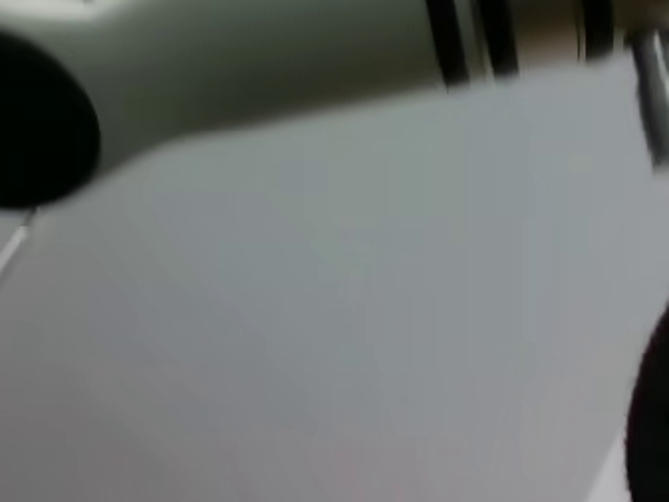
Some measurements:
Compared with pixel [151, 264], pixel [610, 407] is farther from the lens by 15cm.
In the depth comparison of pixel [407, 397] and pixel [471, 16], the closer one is pixel [471, 16].
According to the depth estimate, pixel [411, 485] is 70cm from the camera.
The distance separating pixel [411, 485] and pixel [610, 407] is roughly 15cm.
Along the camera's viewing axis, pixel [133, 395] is 62cm out.
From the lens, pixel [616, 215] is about 77cm away.
